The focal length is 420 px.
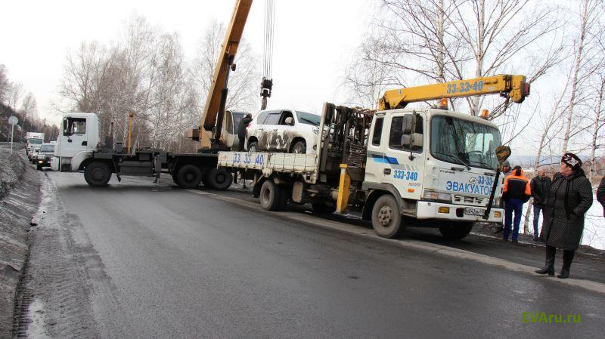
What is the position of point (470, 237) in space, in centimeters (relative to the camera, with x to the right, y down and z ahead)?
(386, 156, 953)

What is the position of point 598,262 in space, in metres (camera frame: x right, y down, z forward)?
(5.27, 1.66, 7.39)

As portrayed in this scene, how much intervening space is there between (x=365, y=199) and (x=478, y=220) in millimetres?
2306

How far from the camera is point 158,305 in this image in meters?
3.97

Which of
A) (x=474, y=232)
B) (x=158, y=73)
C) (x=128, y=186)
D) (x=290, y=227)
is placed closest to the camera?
(x=290, y=227)

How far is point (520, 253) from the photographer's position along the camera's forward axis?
7.80 metres

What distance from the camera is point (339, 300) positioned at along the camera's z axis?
428cm

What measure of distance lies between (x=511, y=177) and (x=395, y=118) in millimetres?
3358

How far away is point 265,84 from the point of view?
16.2 m

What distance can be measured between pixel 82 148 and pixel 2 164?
100.0 inches

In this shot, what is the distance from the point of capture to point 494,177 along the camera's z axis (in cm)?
776

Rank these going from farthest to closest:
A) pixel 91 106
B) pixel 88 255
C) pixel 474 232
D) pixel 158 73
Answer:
pixel 91 106
pixel 158 73
pixel 474 232
pixel 88 255

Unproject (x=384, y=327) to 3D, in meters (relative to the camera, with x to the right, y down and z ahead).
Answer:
(0.71, 1.38, 3.62)

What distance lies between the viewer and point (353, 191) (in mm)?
9023

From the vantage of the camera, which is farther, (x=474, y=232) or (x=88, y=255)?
(x=474, y=232)

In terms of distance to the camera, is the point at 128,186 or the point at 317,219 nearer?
the point at 317,219

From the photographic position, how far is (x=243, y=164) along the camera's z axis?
12672 mm

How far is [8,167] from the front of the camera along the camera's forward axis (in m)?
14.5

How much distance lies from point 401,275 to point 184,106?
3343 cm

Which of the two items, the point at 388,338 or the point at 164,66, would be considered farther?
the point at 164,66

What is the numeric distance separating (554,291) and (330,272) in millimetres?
2712

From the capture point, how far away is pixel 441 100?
855 centimetres

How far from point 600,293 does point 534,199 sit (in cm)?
439
